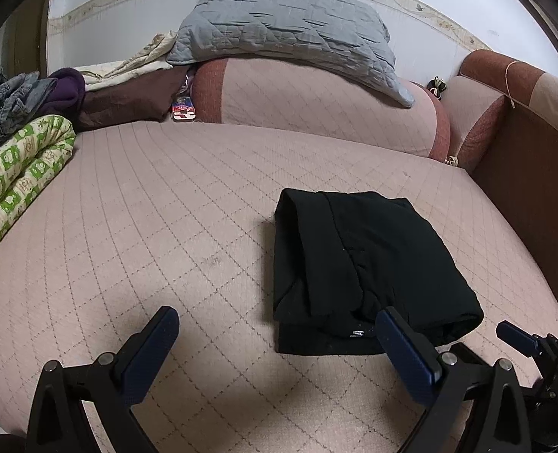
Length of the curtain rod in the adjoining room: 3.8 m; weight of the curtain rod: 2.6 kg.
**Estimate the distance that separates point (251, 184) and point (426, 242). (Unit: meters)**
0.240 m

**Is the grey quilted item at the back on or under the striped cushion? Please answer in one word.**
On.

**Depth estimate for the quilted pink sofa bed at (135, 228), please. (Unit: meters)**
0.239 m

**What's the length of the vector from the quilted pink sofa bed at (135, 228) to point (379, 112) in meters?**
0.616 m

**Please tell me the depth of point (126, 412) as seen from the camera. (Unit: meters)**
0.038 m

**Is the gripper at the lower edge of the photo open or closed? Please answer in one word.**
Open.

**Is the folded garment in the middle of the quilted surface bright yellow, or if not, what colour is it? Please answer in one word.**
Black.

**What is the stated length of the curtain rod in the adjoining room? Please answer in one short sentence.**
The stated length of the curtain rod is 3.8 m.

